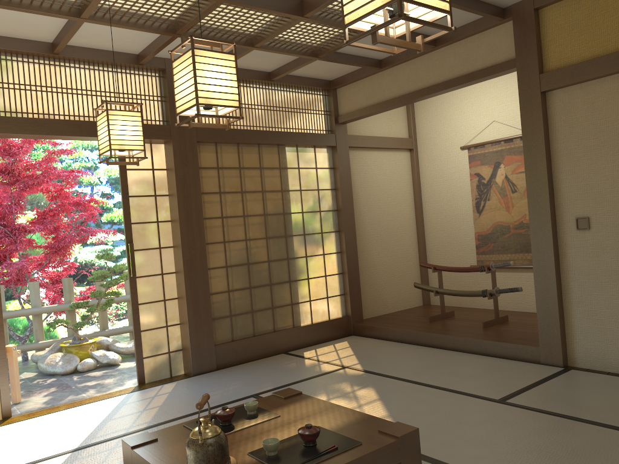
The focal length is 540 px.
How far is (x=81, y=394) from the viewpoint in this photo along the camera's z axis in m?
5.13

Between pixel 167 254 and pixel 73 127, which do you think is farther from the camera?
pixel 167 254

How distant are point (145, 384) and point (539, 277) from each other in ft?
11.7

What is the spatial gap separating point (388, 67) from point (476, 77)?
1.09 metres

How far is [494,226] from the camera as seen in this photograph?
631cm

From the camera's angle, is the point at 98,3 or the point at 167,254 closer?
the point at 98,3

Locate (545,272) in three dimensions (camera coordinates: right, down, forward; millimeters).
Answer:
(1927, 333, 4376)

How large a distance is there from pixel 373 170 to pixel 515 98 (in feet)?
5.96

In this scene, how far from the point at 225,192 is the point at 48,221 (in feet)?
10.8

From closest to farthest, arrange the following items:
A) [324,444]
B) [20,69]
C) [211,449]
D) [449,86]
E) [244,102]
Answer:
[211,449]
[324,444]
[20,69]
[449,86]
[244,102]

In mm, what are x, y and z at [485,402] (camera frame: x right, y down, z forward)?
(1200, 1163, 3664)

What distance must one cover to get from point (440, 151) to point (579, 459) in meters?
4.70

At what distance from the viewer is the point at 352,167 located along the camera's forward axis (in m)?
6.51

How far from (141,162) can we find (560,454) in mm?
4072

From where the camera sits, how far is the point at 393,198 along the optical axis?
6.93m

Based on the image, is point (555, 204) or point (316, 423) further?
point (555, 204)

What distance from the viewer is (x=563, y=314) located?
4.36m

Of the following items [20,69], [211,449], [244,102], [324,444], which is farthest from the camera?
[244,102]

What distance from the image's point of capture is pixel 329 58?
5.20 metres

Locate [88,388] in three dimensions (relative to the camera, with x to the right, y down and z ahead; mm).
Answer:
(-2196, 1553, 5329)

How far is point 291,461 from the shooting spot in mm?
2184

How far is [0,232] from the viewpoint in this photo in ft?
22.3

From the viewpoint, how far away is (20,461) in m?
3.31
